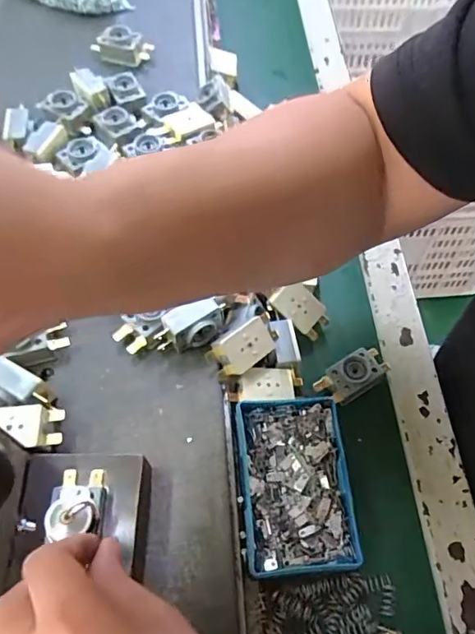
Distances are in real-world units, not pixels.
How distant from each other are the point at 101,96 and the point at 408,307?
1.051ft

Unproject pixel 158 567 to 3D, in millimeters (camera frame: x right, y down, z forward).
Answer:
(-47, 149, 273)

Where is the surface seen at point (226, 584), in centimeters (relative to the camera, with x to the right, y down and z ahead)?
(-0.6, 15.8, 26.8)

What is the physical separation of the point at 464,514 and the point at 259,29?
0.59 meters

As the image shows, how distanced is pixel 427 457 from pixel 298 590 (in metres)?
0.13

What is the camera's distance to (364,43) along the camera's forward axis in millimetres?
1104

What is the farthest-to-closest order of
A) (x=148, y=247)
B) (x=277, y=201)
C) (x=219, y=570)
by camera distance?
(x=219, y=570) > (x=277, y=201) > (x=148, y=247)

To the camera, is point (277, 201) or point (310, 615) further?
point (310, 615)

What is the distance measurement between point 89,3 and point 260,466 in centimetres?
49.8

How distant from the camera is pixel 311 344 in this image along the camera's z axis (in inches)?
15.38

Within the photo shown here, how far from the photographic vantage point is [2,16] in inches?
22.20

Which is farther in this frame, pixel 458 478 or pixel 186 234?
pixel 458 478

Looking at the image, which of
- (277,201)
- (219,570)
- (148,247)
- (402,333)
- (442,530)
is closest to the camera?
(148,247)

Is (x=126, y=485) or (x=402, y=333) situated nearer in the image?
(x=126, y=485)

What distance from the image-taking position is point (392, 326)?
398 millimetres

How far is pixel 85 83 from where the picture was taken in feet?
1.56

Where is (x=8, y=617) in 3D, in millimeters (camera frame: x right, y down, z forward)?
(-90, 120, 184)

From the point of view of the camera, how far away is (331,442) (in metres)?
0.33

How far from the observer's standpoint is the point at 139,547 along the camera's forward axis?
10.23 inches

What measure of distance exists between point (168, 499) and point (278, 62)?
0.50m

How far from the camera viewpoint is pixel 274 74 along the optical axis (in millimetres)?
581

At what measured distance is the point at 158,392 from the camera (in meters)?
0.34

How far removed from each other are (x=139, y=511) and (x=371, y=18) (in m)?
1.11
